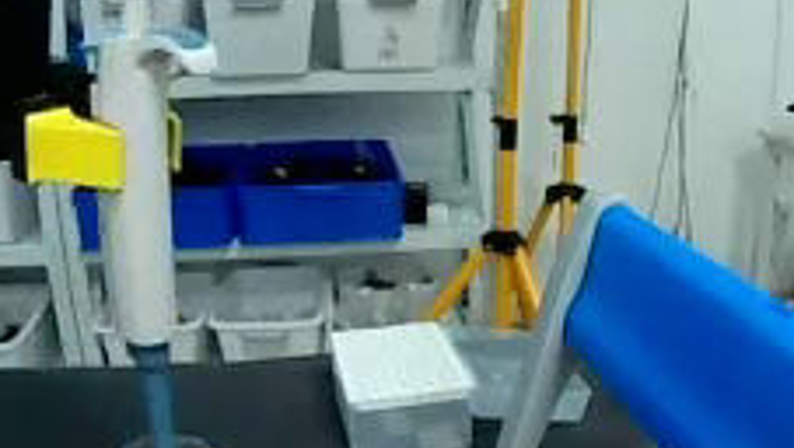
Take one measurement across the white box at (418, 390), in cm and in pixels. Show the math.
Physical size ≈ 10.6 cm
Opposite edges: (342, 401), (473, 383)
Size in the image = √((473 - 342)² + (401 - 383)²) = 132 px
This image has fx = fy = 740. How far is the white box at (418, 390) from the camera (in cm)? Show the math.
Depth = focal length × physical size / size in the image = 740 × 10.6 / 132 = 59.4 cm
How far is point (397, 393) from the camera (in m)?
0.564
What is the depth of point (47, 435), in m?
0.557
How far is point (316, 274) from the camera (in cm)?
211.5
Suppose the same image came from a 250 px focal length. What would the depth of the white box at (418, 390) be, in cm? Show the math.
Depth = focal length × physical size / size in the image = 250 × 10.6 / 132 = 20.1 cm
